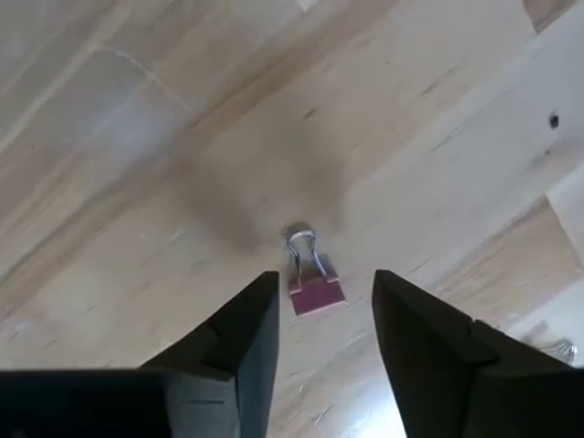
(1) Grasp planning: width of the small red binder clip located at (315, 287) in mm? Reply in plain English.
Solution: From the image, the width of the small red binder clip located at (315, 287) is estimated at 13 millimeters.
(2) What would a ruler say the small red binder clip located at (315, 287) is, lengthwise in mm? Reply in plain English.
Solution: Along its longest axis, the small red binder clip located at (315, 287) measures 25 millimeters.
